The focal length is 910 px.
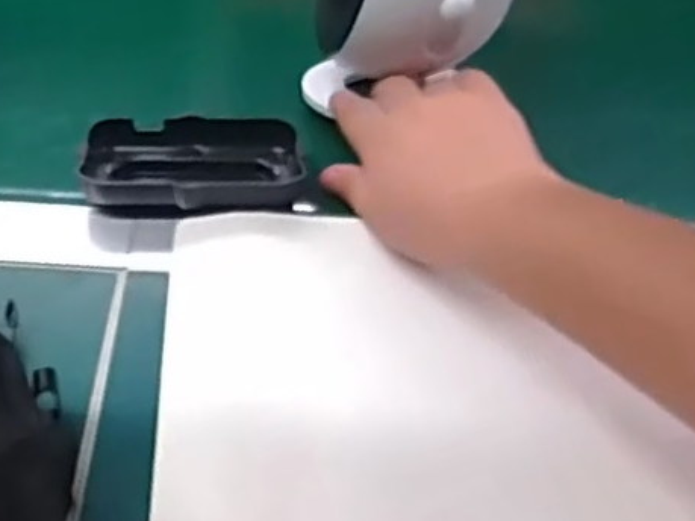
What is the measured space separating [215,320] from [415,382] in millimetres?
88

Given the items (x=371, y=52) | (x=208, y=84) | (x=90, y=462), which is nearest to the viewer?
(x=90, y=462)

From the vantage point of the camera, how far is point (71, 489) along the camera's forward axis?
1.124ft

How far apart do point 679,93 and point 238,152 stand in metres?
0.625

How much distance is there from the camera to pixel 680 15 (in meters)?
0.943

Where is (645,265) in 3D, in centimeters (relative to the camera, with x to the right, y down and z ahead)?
(10.5, 0.0, 35.7)

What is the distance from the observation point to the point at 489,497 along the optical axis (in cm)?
35.0

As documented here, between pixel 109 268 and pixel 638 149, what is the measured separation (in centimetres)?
73.6

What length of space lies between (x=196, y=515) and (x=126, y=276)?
0.400 ft

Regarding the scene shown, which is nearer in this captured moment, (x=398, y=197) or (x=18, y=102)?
(x=398, y=197)

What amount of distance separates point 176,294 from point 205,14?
1.600 feet

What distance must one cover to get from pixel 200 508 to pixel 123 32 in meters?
0.606

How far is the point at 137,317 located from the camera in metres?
0.397

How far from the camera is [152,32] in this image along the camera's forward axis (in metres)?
0.838

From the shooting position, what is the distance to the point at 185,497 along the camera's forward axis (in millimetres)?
345

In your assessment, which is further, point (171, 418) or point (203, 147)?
point (203, 147)

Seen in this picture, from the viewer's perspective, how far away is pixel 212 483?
1.144ft

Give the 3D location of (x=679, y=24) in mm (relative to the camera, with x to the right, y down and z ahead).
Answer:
(317, -234, 944)

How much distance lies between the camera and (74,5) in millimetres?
824

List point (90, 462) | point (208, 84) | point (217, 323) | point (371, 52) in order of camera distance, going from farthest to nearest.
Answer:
point (208, 84) → point (371, 52) → point (217, 323) → point (90, 462)

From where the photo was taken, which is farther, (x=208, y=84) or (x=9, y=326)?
(x=208, y=84)

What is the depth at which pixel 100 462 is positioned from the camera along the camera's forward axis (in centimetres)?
35.1

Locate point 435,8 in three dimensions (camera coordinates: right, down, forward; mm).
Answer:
(39, -118, 431)
